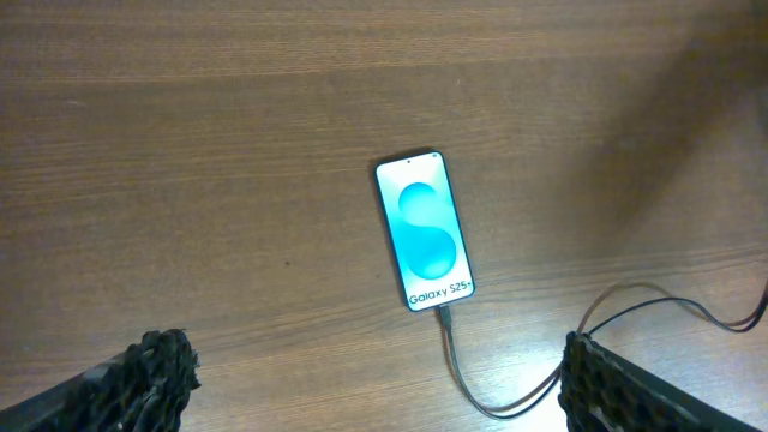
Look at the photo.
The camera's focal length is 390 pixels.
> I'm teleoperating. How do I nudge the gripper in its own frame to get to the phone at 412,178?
0.028 m to the right, 0.070 m down, 0.311 m forward
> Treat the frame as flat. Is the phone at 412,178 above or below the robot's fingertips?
above
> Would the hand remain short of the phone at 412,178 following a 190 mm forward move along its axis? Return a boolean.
true
